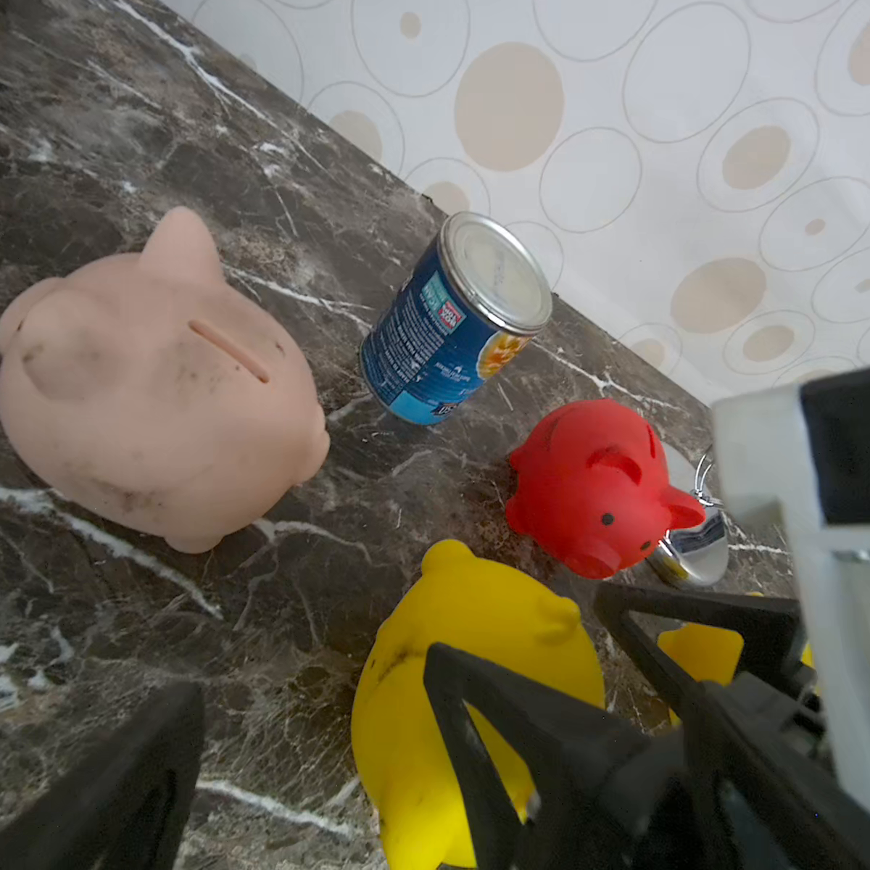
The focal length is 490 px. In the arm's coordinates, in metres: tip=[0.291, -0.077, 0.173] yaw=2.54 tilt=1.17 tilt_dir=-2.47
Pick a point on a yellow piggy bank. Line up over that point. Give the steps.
Yellow piggy bank: at (476, 605)
Where the gripper would land: (220, 757)
Offset right in the image ≈ 0.066 m
Offset up in the image ≈ 0.048 m
Image right, in the arm's axes = (cos(yaw), sin(yaw)) = (cos(2.54), sin(2.54)) = (-0.824, 0.566)
Image up, in the arm's axes = (-sin(yaw), cos(yaw)) = (-0.566, -0.824)
Move = offset right × image right + offset up × image up = 0.066 × (-0.824, 0.566) + 0.048 × (-0.566, -0.824) = (-0.082, -0.002) m
Target = tip + move = (0.291, -0.077) + (-0.082, -0.002) = (0.209, -0.079) m
Distance to move = √((-0.082)² + (-0.002)²) = 0.082 m
Lined up before the move (within 0.02 m)? 0.082 ≥ 0.02, so no
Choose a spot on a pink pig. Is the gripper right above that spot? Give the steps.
Pink pig: at (162, 415)
Where the gripper would land: (220, 757)
Offset right in the image ≈ -0.063 m
Offset up in the image ≈ 0.085 m
Image right, in the arm's axes = (cos(yaw), sin(yaw)) = (cos(2.54), sin(2.54)) = (-0.824, 0.566)
Image up, in the arm's axes = (-sin(yaw), cos(yaw)) = (-0.566, -0.824)
Move = offset right × image right + offset up × image up = -0.063 × (-0.824, 0.566) + 0.085 × (-0.566, -0.824) = (0.004, -0.106) m
Target = tip + move = (0.291, -0.077) + (0.004, -0.106) = (0.295, -0.183) m
Distance to move = √(0.004² + (-0.106)²) = 0.106 m
Lined up (within 0.02 m)? 0.106 ≥ 0.02, so no
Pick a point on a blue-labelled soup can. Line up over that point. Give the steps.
Blue-labelled soup can: at (467, 312)
Where the gripper would land: (220, 757)
Offset right in the image ≈ 0.059 m
Offset up in the image ≈ 0.197 m
Image right, in the arm's axes = (cos(yaw), sin(yaw)) = (cos(2.54), sin(2.54)) = (-0.824, 0.566)
Image up, in the arm's axes = (-sin(yaw), cos(yaw)) = (-0.566, -0.824)
Move = offset right × image right + offset up × image up = 0.059 × (-0.824, 0.566) + 0.197 × (-0.566, -0.824) = (-0.160, -0.129) m
Target = tip + move = (0.291, -0.077) + (-0.160, -0.129) = (0.131, -0.206) m
Distance to move = √((-0.160)² + (-0.129)²) = 0.206 m
Lined up before the move (within 0.02 m)? 0.206 ≥ 0.02, so no
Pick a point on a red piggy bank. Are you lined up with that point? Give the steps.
Red piggy bank: at (597, 502)
Where the gripper would land: (220, 757)
Offset right in the image ≈ 0.172 m
Offset up in the image ≈ 0.126 m
Image right, in the arm's axes = (cos(yaw), sin(yaw)) = (cos(2.54), sin(2.54)) = (-0.824, 0.566)
Image up, in the arm's axes = (-sin(yaw), cos(yaw)) = (-0.566, -0.824)
Move = offset right × image right + offset up × image up = 0.172 × (-0.824, 0.566) + 0.126 × (-0.566, -0.824) = (-0.213, -0.006) m
Target = tip + move = (0.291, -0.077) + (-0.213, -0.006) = (0.078, -0.083) m
Distance to move = √((-0.213)² + (-0.006)²) = 0.213 m
Lined up (within 0.02 m)? 0.213 ≥ 0.02, so no
